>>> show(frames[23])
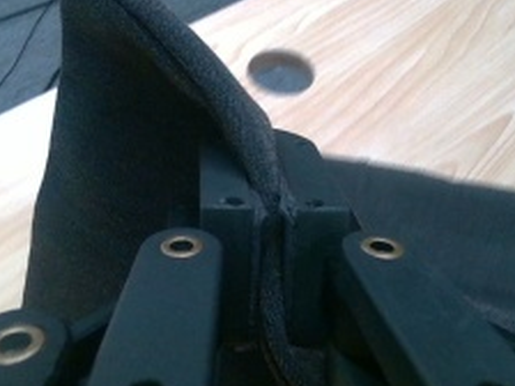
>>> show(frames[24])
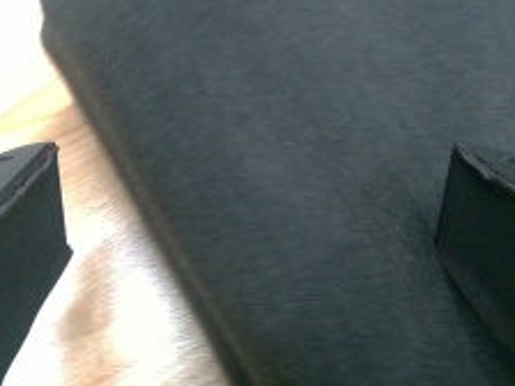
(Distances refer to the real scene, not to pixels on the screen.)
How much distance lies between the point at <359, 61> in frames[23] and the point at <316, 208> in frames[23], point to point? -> 13in
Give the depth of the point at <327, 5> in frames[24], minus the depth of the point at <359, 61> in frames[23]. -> -10in
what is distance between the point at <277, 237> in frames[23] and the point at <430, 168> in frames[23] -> 10in
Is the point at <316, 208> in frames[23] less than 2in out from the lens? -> No
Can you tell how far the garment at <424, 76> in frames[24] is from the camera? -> 5in
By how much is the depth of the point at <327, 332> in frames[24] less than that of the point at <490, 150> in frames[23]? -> 10in
